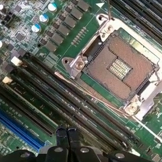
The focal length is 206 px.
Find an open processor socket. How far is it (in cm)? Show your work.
Pixel: (119, 66)
Endpoints: (88, 42), (155, 96)
Apparent size = sqrt((155 - 88)^2 + (96 - 42)^2) = 86 px
Physical size: about 8.4 cm
Distance from the camera = focal length * physical size / apparent size = 206 * 8.4 / 86 = 20.1 cm
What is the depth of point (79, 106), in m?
0.211
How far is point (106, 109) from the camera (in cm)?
21.4
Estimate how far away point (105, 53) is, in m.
0.207
